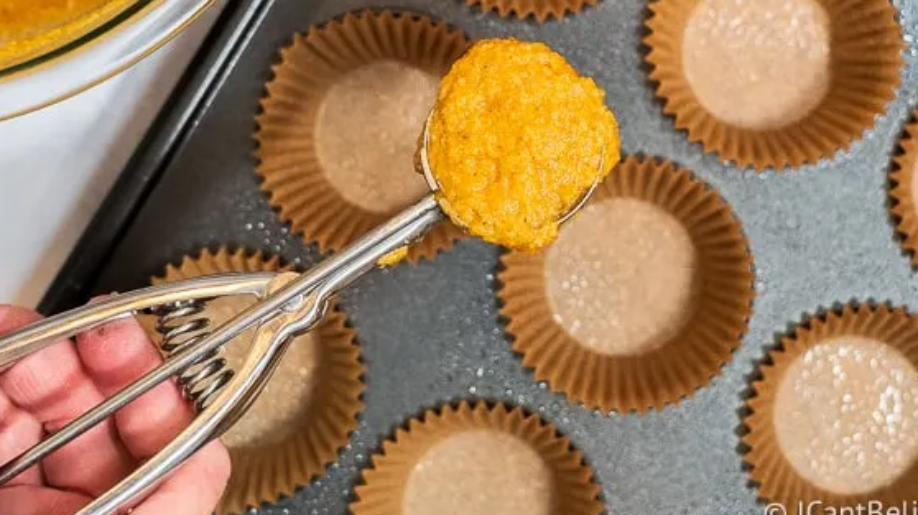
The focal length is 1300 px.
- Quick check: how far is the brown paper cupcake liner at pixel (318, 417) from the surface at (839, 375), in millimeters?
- 153 mm
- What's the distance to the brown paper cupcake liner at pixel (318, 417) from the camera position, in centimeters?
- 36.8 cm
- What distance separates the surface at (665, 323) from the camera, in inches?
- 15.0 in
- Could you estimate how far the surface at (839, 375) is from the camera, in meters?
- 0.384 m
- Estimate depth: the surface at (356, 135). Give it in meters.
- 0.378 m
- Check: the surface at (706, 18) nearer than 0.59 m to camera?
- yes
